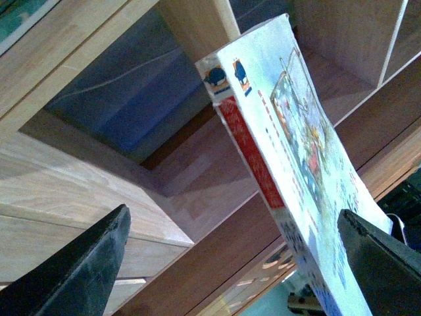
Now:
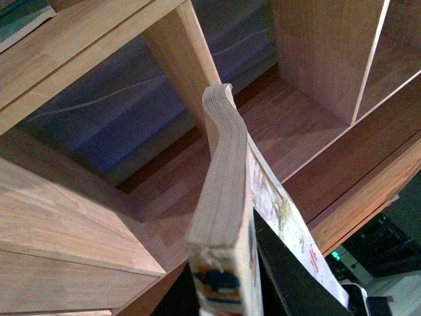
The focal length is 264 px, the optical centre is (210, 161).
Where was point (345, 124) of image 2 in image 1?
[371, 86]
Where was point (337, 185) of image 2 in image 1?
[363, 152]
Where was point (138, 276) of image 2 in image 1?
[169, 247]
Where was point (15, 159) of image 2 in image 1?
[47, 140]
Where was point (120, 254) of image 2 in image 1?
[151, 226]
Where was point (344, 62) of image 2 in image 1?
[371, 17]
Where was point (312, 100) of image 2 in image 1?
[335, 63]
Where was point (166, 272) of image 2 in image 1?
[194, 243]
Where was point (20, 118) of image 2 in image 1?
[55, 93]
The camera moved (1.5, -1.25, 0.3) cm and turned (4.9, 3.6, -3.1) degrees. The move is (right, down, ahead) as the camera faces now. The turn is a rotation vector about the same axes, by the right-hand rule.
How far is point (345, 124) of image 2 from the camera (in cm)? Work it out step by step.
In image 1: (371, 86)
Lens distortion: small
Without the rotation = (371, 86) rotated by (-4.9, -3.6, 3.1) degrees = (349, 120)
Parallax in x = 349 − 345 = 4 px, too small to triangulate
Depth by eye ≈ 70.8 cm
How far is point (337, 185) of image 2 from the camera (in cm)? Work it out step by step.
In image 1: (363, 152)
Lens distortion: small
Without the rotation = (363, 152) rotated by (-4.9, -3.6, 3.1) degrees = (342, 182)
Parallax in x = 342 − 337 = 5 px, too small to triangulate
Depth by eye ≈ 82.2 cm
